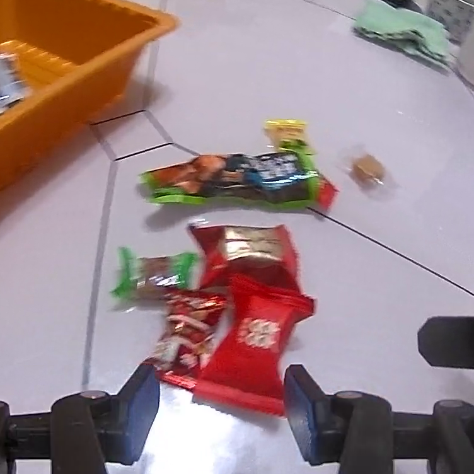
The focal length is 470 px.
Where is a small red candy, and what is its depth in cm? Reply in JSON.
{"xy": [265, 254], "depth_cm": 24.8}
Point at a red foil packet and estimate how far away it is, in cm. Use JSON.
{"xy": [241, 371], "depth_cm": 21.9}
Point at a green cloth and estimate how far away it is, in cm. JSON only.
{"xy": [401, 29], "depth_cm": 48.5}
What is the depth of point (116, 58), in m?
0.284
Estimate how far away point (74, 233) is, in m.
0.276
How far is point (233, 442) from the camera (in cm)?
21.8
